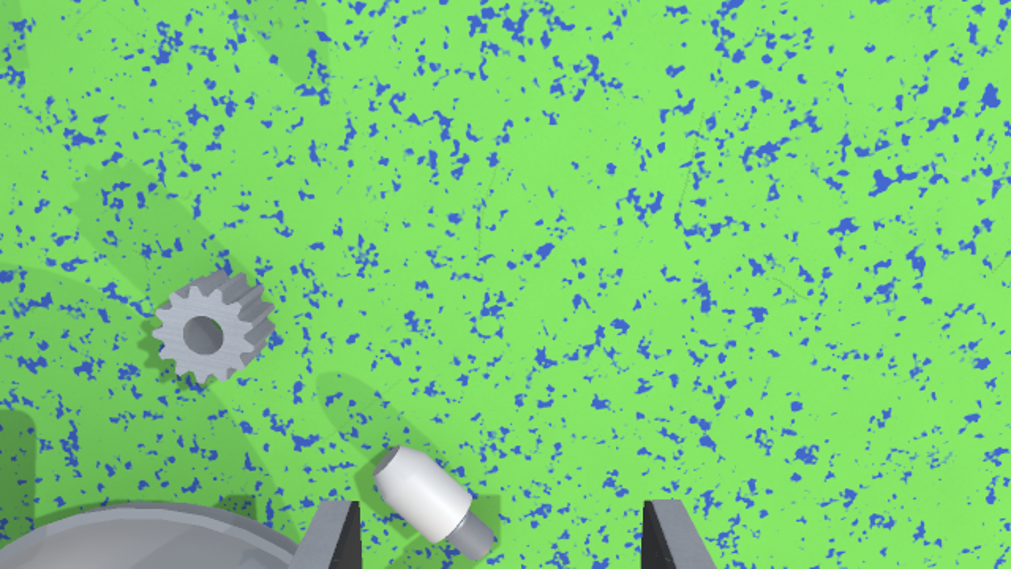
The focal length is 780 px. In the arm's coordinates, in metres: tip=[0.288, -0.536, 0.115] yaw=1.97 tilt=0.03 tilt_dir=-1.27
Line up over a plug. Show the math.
Plug: at (432, 501)
Going straight down, the gripper lands at: (507, 416)
Gap right in the picture ~ -0.021 m
Gap up in the picture ~ -0.019 m
Picture right, in the arm's axes = (cos(yaw), sin(yaw)) = (cos(1.97), sin(1.97)) = (-0.389, 0.921)
Picture up, in the arm's axes = (-sin(yaw), cos(yaw)) = (-0.921, -0.389)
Move = gap right * picture right + gap up * picture up = -0.021 * (-0.389, 0.921) + (-0.019) * (-0.921, -0.389) = (0.026, -0.012) m
Target = tip + move = (0.288, -0.536) + (0.026, -0.012) = (0.314, -0.548) m
Distance to move = sqrt(0.026**2 + (-0.012)**2) = 0.029 m
Lined up before moving (within 0.02 m)? 0.029 >= 0.02, so no
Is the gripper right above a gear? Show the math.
Gear: at (204, 335)
Going straight down, the gripper lands at: (507, 416)
Gap right in the picture ~ -0.084 m
Gap up in the picture ~ 0.027 m
Picture right, in the arm's axes = (cos(yaw), sin(yaw)) = (cos(1.97), sin(1.97)) = (-0.389, 0.921)
Picture up, in the arm's axes = (-sin(yaw), cos(yaw)) = (-0.921, -0.389)
Move = gap right * picture right + gap up * picture up = -0.084 * (-0.389, 0.921) + 0.027 * (-0.921, -0.389) = (0.008, -0.088) m
Target = tip + move = (0.288, -0.536) + (0.008, -0.088) = (0.296, -0.624) m
Distance to move = sqrt(0.008**2 + (-0.088)**2) = 0.088 m
Lined up (within 0.02 m)? 0.088 >= 0.02, so no
